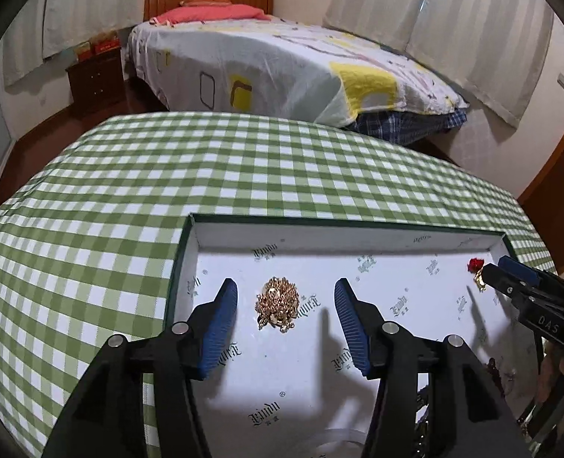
[INFO] camera-to-point at (383,96) distance: 15.0 inches.
[INFO] farther from viewpoint the point at (476,239) vs the bed @ (268,65): The bed @ (268,65).
[INFO] the point at (245,269) camera depth: 5.9 inches.
[INFO] the point at (288,144) depth from viewpoint: 11.0 inches.
